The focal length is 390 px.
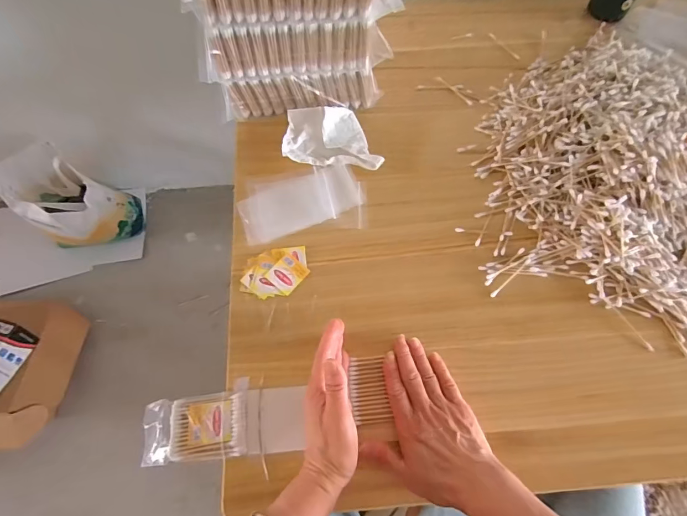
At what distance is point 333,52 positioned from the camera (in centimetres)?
53.1

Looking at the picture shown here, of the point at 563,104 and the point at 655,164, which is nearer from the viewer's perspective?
the point at 655,164

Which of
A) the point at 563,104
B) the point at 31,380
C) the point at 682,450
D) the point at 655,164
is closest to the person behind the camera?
the point at 682,450

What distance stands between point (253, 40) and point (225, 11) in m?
0.044

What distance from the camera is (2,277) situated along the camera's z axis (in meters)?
1.652

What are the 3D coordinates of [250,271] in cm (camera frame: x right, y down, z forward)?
(-12.1, 1.7, 51.1)

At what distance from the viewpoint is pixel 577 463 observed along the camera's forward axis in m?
0.425

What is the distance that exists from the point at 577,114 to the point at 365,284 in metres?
0.391

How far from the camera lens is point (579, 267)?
51.9cm

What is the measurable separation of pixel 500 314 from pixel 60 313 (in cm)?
124.4

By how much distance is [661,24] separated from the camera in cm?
68.3

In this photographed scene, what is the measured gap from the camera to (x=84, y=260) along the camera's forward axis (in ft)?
4.562

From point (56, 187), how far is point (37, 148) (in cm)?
12.4

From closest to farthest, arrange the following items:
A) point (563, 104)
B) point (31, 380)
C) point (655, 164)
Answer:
1. point (655, 164)
2. point (563, 104)
3. point (31, 380)

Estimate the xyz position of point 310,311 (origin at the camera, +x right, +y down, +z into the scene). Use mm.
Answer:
(-42, 68, 492)

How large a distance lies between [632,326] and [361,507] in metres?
0.610

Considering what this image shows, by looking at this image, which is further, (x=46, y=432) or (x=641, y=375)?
(x=46, y=432)

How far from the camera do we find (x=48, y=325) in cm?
112.8

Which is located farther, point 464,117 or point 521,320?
point 464,117

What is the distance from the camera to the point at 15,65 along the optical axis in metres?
1.763

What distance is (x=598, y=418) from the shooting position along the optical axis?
444 millimetres

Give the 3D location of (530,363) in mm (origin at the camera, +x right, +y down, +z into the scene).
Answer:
(224, 126, 471)

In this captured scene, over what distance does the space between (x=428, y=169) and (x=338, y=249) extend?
0.613 ft
